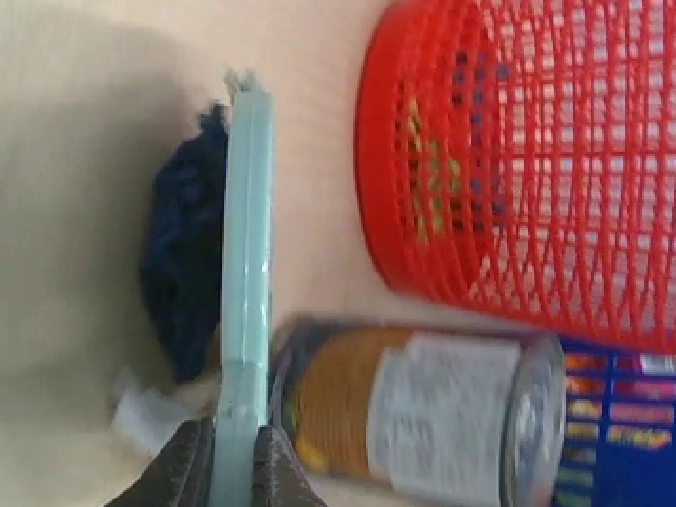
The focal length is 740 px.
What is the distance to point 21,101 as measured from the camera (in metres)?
0.200

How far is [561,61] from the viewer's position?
1.175ft

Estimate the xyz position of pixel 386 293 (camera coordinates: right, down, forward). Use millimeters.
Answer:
(26, 23, 416)

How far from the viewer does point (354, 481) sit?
295mm

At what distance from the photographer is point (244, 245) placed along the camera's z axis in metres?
0.159

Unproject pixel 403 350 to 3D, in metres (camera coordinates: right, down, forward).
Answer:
(0.025, 0.038, 0.288)

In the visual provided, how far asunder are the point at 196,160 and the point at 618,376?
36.4cm

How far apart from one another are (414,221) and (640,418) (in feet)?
0.759

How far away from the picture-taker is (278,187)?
0.315m

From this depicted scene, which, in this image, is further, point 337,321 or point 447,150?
point 447,150

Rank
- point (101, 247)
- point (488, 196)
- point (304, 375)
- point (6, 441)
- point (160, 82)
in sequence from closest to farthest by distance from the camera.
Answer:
point (6, 441), point (101, 247), point (160, 82), point (304, 375), point (488, 196)

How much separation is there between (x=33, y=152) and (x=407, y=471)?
171 millimetres

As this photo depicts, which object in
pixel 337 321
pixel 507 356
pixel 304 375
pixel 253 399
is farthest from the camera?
pixel 337 321

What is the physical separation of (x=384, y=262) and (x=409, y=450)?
140 mm

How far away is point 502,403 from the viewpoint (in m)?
0.259

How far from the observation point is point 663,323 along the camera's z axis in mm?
328

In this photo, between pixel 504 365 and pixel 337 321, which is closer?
pixel 504 365

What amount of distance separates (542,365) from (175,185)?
0.482ft

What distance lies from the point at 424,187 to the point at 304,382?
0.127 metres

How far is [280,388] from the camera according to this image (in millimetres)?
299

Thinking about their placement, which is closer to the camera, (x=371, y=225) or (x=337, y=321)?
(x=337, y=321)

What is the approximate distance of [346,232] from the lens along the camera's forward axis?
0.372 metres

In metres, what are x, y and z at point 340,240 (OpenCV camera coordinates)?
(0.001, -0.006, 0.367)
